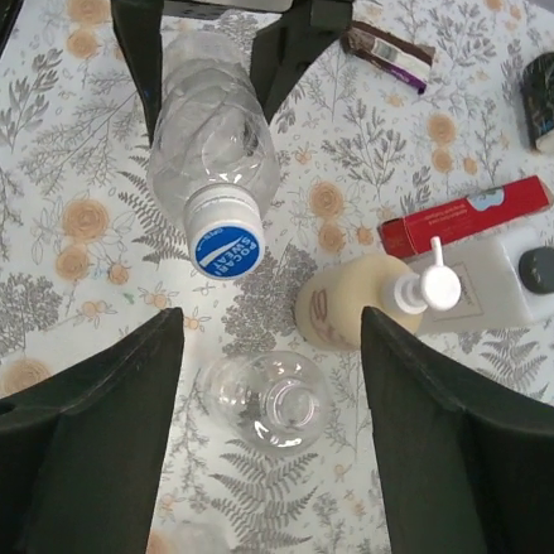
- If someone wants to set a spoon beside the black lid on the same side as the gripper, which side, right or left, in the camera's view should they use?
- Left
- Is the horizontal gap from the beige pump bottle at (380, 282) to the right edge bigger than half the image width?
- No
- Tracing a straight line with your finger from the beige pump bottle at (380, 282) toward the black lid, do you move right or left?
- Right
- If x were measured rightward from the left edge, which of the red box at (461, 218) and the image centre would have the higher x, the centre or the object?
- The object
